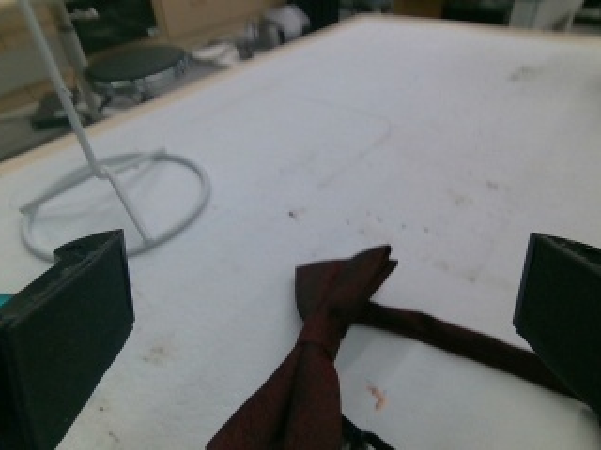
The spot at pixel (477, 109) or the spot at pixel (466, 214): which one is nearer the camera? Answer: The spot at pixel (466, 214)
Depth order question: does the spot at pixel (361, 180) come after the spot at pixel (91, 351) going away from the camera? Yes or no? Answer: Yes
What's the z-distance of the spot at pixel (248, 227) from the camera? Answer: About 27 centimeters
Need depth of the spot at pixel (558, 51) from the camera. Answer: About 52 centimeters
From this vantage point, how far off is the spot at pixel (429, 130)? Answer: About 37 centimeters
